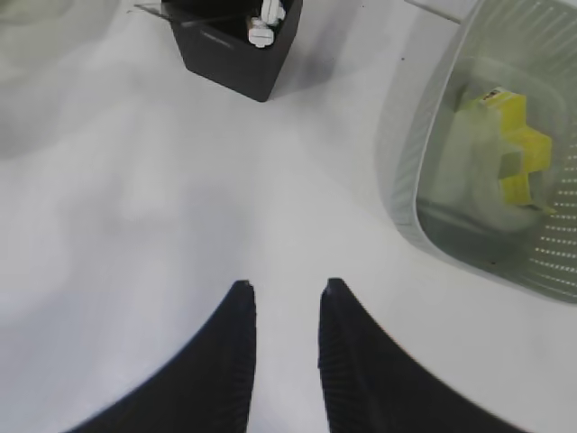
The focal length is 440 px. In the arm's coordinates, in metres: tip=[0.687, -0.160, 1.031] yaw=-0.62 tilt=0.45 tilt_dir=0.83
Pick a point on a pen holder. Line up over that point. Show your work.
Pen holder: pixel (217, 51)
Going straight down, the gripper lands at: (262, 236)
Error right in the image ≈ -0.032 m
Error up in the image ≈ 0.129 m
Image right, in the arm's axes = (cos(yaw), sin(yaw)) = (cos(-0.62), sin(-0.62)) = (0.814, -0.581)
Image up, in the arm's axes = (-sin(yaw), cos(yaw)) = (0.581, 0.814)
Move = error right * image right + error up * image up = -0.032 * (0.814, -0.581) + 0.129 * (0.581, 0.814) = (0.049, 0.124) m
New position = tip + move = (0.687, -0.160) + (0.049, 0.124) = (0.736, -0.036) m
Distance to move = sqrt(0.049^2 + 0.124^2) = 0.133 m
Already lined up (within 0.02 m)? 0.133 >= 0.02, so no
